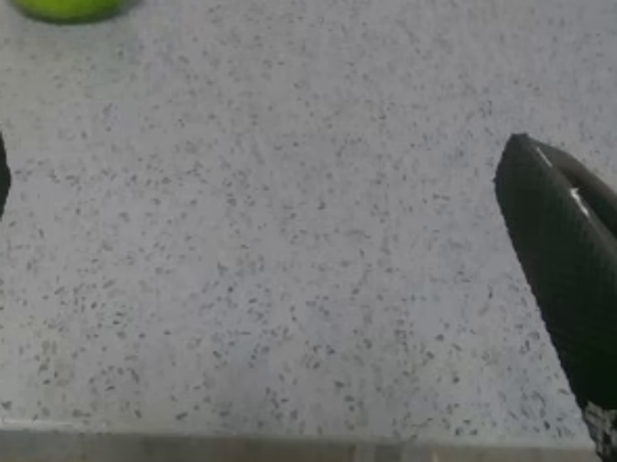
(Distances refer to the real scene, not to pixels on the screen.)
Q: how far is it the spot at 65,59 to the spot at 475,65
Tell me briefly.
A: approx 244 mm
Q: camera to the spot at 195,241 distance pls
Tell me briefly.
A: 312 mm.
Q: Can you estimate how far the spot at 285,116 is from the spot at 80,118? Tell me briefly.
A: Approximately 111 mm.
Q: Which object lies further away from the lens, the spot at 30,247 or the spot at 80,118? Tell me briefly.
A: I'd go with the spot at 80,118.
